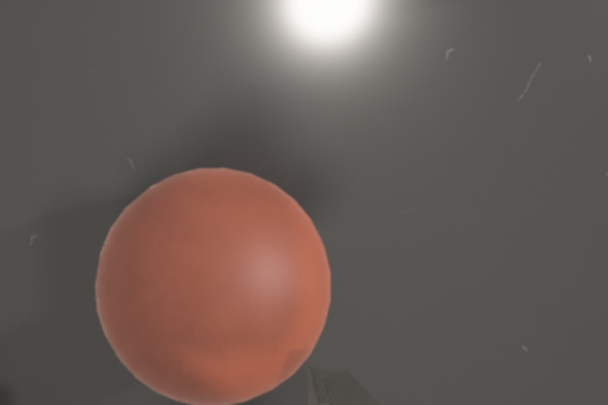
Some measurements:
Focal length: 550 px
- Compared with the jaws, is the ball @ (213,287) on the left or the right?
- Right
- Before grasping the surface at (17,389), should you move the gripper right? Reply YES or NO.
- NO
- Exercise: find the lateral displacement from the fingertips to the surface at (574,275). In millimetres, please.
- Right: 134 mm
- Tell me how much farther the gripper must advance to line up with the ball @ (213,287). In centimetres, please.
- 1.6 cm
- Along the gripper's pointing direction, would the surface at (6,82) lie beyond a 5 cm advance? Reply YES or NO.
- YES
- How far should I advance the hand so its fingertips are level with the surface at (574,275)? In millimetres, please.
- 77 mm
